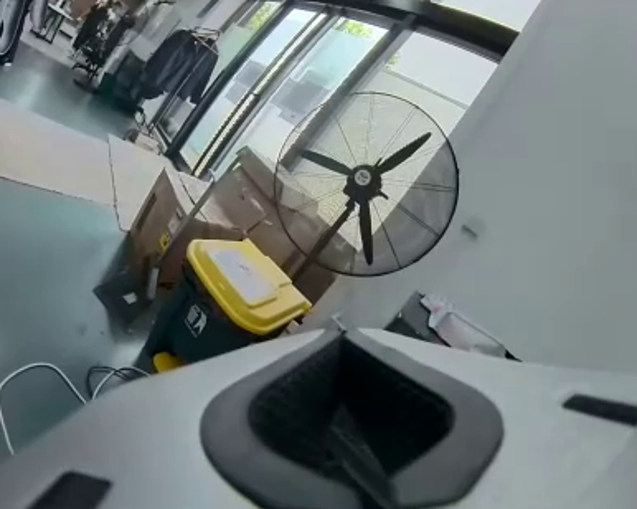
Input: is the spot at (x=388, y=222) further away than 46 cm from cam
Write 1 for yes and 0 for no.
Output: 1
Input: What's the distance to the spot at (x=172, y=37) from the camera position? Report lengths in centimeters.
Output: 210.0 cm
Input: Compute the norm of the vector from the spot at (x=395, y=227) to the spot at (x=345, y=172). Report lengths in centimeters.
Output: 31.5 cm
Input: What's the length of the vector from the spot at (x=490, y=42) to the spot at (x=388, y=222)? Report lengths in centimeters.
Output: 174.3 cm
Input: does the spot at (x=345, y=172) sit closer to the lens than the spot at (x=248, y=116) does
Write 1 for yes and 0 for no.
Output: 1
Input: Estimate depth: the spot at (x=490, y=42). Report lengths in centimeters.
Output: 119.1 cm
Input: So how far away from us is the spot at (x=408, y=260) in this picture? Report lengths in centimeters.
Output: 97.3 cm
Input: How far is the spot at (x=395, y=227) from where the picture was taken? Report lengths in centimeters.
Output: 102.2 cm
